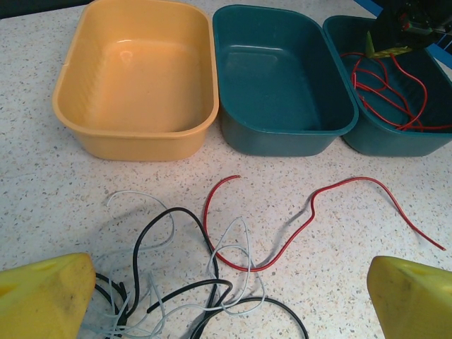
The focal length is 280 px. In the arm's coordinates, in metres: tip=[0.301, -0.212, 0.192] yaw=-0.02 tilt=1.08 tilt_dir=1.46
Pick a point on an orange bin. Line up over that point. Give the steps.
Orange bin: at (135, 94)
Going straight down, the gripper lands at: (195, 321)
Error right in the image ≈ -0.099 m
Error up in the image ≈ 0.261 m
Image right, in the arm's axes = (cos(yaw), sin(yaw)) = (cos(-0.02), sin(-0.02)) = (1.000, -0.020)
Image up, in the arm's axes = (-sin(yaw), cos(yaw)) = (0.020, 1.000)
Move = error right × image right + error up × image up = -0.099 × (1.000, -0.020) + 0.261 × (0.020, 1.000) = (-0.094, 0.263) m
Target = tip + move = (0.301, -0.212) + (-0.094, 0.263) = (0.207, 0.051) m
Distance to move = √((-0.094)² + 0.263²) = 0.279 m
Lined up before the move (within 0.02 m)? 0.279 ≥ 0.02, so no
